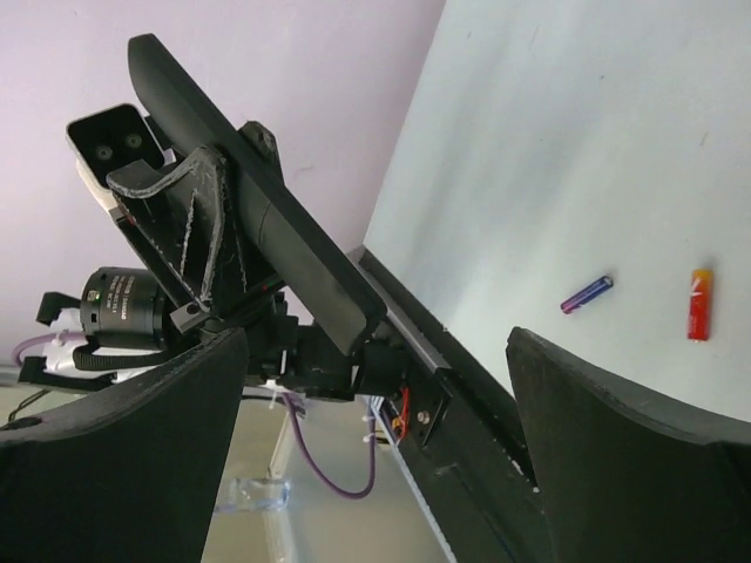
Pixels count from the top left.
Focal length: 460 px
The z-distance from the camera to the purple battery at (603, 284) is 334 mm.
The z-distance from the camera to the orange-red battery at (699, 305) is 272 mm.
Measured sideways from the fingers, the position of the purple battery at (603, 284) is 165 mm right.
To bring the tool in line with the orange-red battery at (699, 305), nudge it right.
